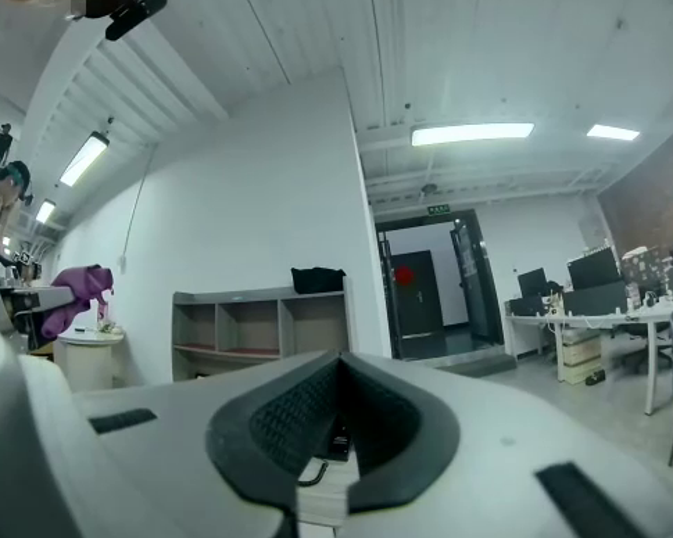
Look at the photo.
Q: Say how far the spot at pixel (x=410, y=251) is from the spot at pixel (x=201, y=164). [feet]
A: 12.0 ft
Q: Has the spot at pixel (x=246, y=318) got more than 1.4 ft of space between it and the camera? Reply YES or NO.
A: YES
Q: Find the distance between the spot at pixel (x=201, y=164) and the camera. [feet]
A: 4.2 ft
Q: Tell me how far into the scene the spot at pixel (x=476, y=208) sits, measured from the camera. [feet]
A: 10.9 ft
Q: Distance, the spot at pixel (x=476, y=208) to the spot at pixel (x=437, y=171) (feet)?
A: 5.4 ft
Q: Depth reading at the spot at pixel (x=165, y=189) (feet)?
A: 4.4 ft
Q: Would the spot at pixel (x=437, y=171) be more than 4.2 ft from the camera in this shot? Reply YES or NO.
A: YES
